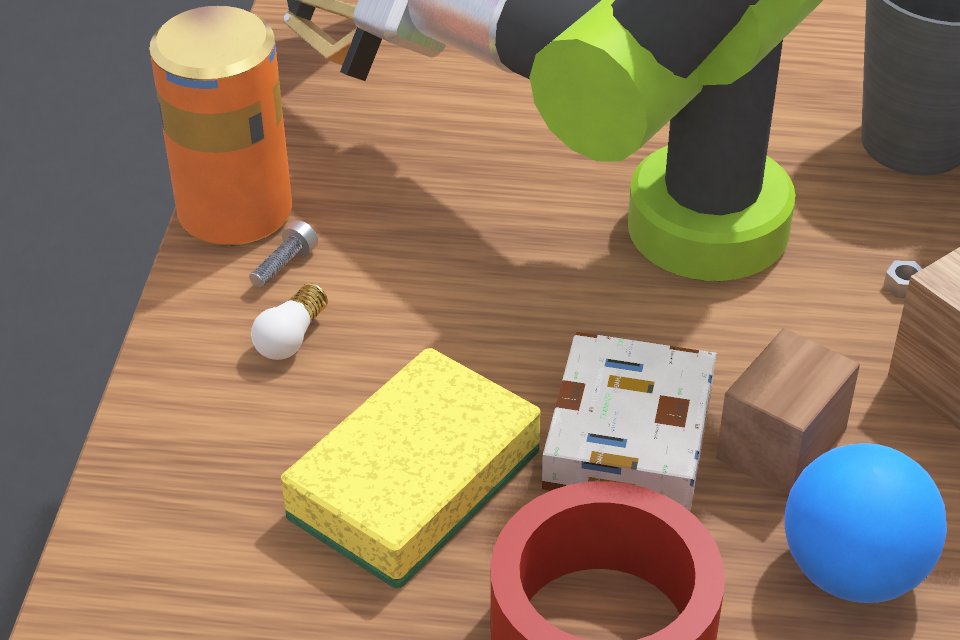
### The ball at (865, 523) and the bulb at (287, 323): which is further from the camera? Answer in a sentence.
Comparing the bulb at (287, 323) and the ball at (865, 523), the more distant object is the bulb.

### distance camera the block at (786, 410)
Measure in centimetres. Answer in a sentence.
From the look of it, the block at (786, 410) is 80.1 cm from the camera.

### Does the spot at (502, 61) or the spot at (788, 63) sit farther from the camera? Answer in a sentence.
Given the spot at (502, 61) and the spot at (788, 63), the farther one from the lens is the spot at (788, 63).

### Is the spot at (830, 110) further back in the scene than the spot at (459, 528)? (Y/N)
Y

